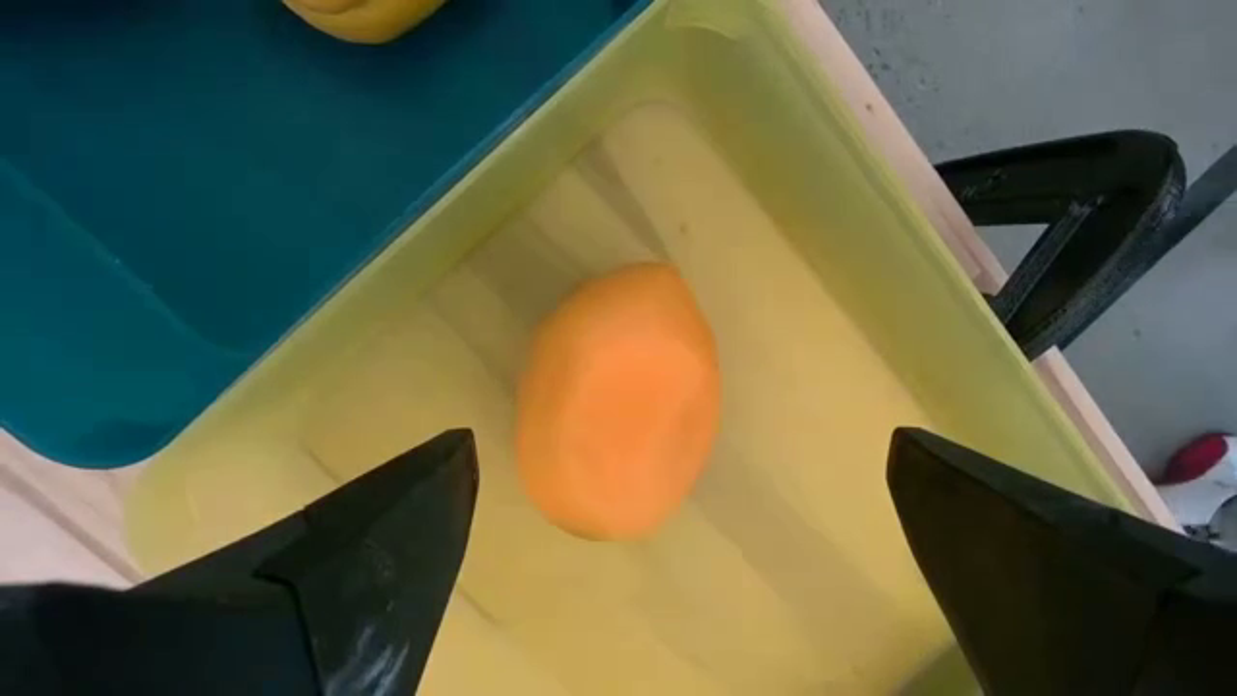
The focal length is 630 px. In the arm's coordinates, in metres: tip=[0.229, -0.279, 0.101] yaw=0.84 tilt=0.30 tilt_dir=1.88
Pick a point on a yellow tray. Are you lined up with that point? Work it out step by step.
Yellow tray: at (692, 163)
Going straight down, the gripper lands at: (645, 413)
Gap right in the picture: about 0.026 m
Gap up in the picture: about 0.072 m
Picture right, in the arm's axes = (cos(yaw), sin(yaw)) = (cos(0.84), sin(0.84)) = (0.667, 0.745)
Picture up, in the arm's axes = (-sin(yaw), cos(yaw)) = (-0.745, 0.667)
Move = gap right * picture right + gap up * picture up = 0.026 * (0.667, 0.745) + 0.072 * (-0.745, 0.667) = (-0.036, 0.067) m
Target = tip + move = (0.229, -0.279) + (-0.036, 0.067) = (0.193, -0.212) m
Distance to move = sqrt((-0.036)^2 + 0.067^2) = 0.076 m
Lined up (within 0.02 m)? 0.076 >= 0.02, so no
